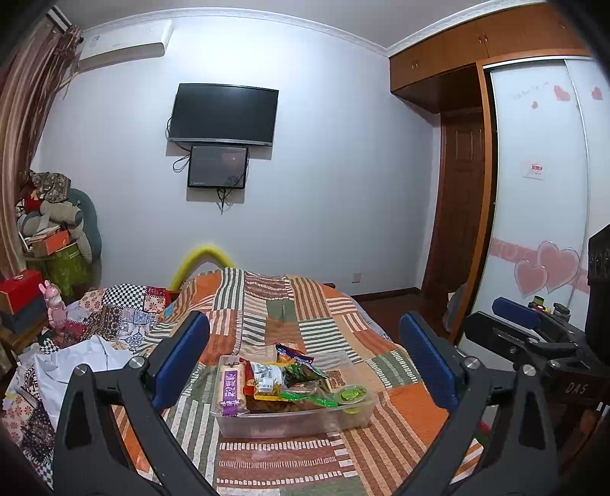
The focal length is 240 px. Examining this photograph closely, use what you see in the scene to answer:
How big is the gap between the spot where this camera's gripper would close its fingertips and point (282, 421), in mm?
269

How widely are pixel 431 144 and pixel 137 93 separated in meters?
2.729

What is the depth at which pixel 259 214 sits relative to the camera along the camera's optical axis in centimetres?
165.5

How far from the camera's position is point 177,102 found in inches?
46.44

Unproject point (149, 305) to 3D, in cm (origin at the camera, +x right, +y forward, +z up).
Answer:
(-72.3, 88.5, -27.3)

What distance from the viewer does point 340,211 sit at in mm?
1877

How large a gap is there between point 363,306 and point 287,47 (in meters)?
2.367

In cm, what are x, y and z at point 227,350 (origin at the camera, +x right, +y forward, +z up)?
(-20.7, 55.4, -27.4)

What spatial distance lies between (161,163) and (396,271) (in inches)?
90.53

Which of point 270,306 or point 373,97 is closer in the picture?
point 270,306

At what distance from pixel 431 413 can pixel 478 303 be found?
116.0 centimetres

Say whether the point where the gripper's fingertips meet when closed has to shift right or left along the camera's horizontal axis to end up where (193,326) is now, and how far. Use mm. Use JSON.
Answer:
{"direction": "left", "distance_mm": 52}

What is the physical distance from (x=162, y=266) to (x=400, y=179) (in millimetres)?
2141

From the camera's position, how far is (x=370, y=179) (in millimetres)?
1902

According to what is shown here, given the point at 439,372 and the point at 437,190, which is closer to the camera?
the point at 439,372

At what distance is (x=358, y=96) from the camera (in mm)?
1672

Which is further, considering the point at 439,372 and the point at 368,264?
the point at 368,264

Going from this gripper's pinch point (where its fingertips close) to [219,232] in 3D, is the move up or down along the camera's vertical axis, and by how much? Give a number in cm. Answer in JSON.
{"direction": "up", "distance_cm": 13.2}

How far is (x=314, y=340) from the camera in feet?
2.211

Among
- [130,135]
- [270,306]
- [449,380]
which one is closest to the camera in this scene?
[449,380]

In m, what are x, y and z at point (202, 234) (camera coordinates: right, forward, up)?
(-0.729, 1.542, 0.086)

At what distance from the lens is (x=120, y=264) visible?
1.339 metres

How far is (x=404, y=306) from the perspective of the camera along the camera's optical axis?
2140mm

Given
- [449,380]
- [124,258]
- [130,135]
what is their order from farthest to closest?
[124,258], [130,135], [449,380]

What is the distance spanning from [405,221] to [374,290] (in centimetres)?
75.0

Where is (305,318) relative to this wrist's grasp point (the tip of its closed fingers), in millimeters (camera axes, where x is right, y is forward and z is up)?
(-1, 666, -214)

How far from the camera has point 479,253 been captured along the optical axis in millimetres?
1110
